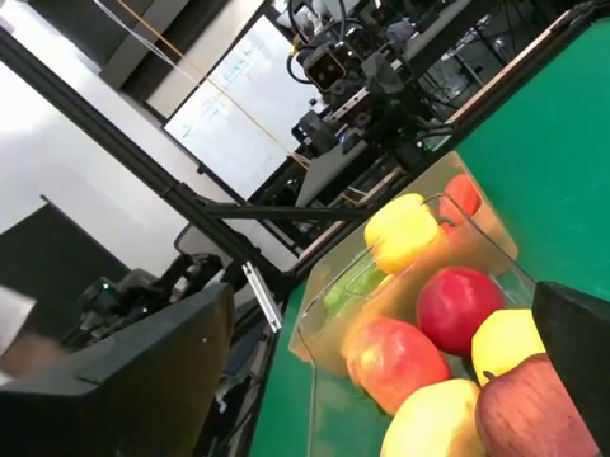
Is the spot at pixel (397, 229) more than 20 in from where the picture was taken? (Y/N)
N.
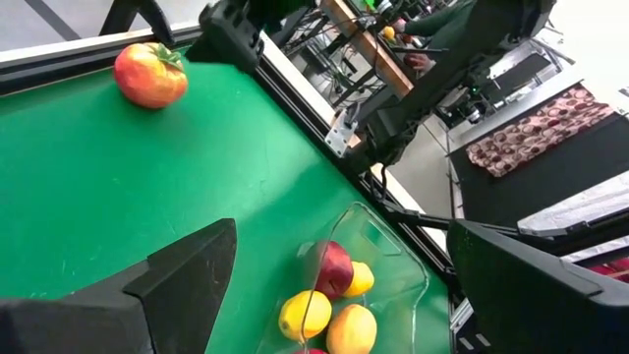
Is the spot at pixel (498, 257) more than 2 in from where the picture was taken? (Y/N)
Y.
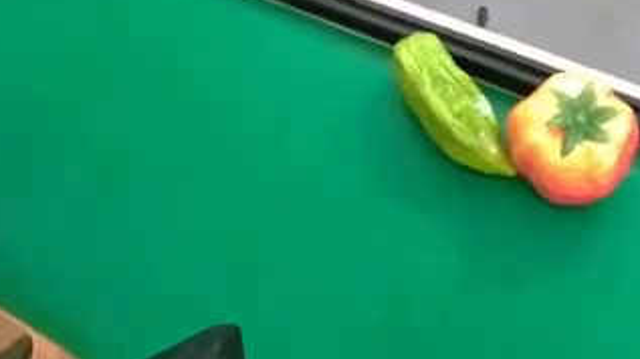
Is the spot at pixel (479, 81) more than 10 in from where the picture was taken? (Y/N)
Y.
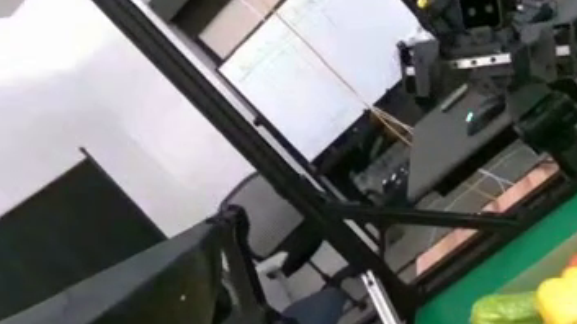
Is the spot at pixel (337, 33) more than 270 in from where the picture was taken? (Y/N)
N.
